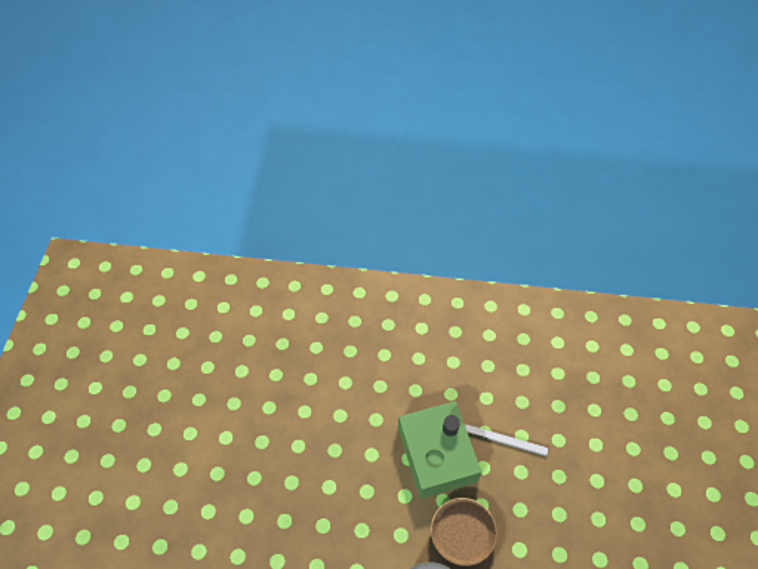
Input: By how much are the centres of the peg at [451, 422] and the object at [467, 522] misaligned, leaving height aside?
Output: Around 4.6 in
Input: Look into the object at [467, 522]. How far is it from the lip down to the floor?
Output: Around 0.6 in
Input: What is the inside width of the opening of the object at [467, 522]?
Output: Around 2.9 in
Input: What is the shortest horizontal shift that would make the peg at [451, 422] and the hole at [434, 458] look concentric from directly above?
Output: Around 1.7 in
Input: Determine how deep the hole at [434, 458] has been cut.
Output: Around 0.2 in
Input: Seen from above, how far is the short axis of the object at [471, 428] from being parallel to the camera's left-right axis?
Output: Around 73°
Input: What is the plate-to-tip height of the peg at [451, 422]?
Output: Around 0.8 in
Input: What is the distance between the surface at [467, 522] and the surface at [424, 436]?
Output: Around 4.4 in
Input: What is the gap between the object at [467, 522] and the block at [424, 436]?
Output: Around 0.6 in
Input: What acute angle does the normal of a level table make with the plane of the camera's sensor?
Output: Around 58°
